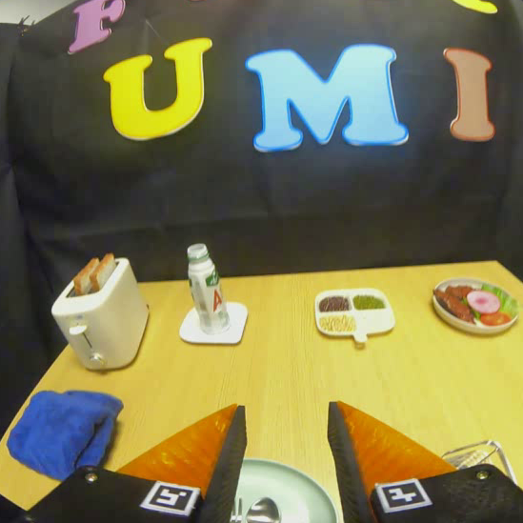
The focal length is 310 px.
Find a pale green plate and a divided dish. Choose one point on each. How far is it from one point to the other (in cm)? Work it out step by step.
Pale green plate: pixel (297, 512), depth ≈ 26.1 cm
Divided dish: pixel (352, 313), depth ≈ 63.9 cm
Offset in the image plane ≈ 25.4 cm
Depth offset = 63.9 - 26.1 = 37.8 cm
Total distance = √(offset in the image plane² + depth offset²) = √(25.4² + 37.8²) = 45.5 cm
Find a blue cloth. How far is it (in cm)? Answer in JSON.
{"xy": [65, 432], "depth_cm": 29.5}
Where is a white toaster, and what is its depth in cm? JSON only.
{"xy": [98, 315], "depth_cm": 43.8}
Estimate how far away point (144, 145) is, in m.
0.644
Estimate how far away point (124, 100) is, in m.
0.574
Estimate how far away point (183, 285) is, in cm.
81.3
